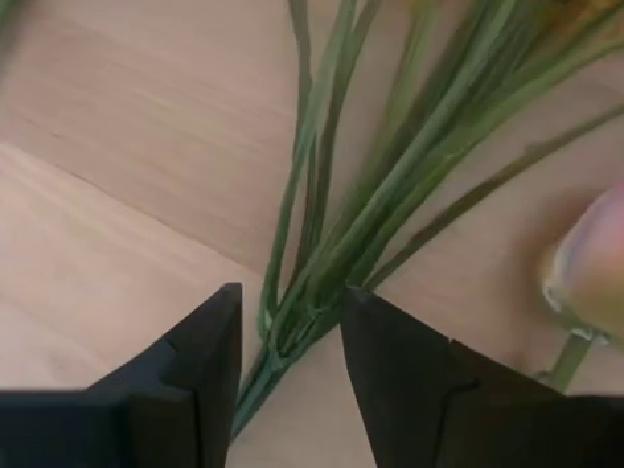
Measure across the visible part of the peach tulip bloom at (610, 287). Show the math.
Real size ≈ 3.7 cm
Edge pixels: (610, 189), (610, 343)
Apparent size = 343 − 189 = 154 px
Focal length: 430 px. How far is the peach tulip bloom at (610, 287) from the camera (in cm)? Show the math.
Distance = focal length × real size / apparent size = 430 × 3.7 / 154 = 10.3 cm
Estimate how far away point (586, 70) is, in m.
0.116
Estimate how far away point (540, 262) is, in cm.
11.7
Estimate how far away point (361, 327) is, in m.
0.089
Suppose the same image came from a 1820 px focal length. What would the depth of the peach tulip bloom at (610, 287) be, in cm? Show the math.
Distance = focal length × real size / apparent size = 1820 × 3.7 / 154 = 43.7 cm
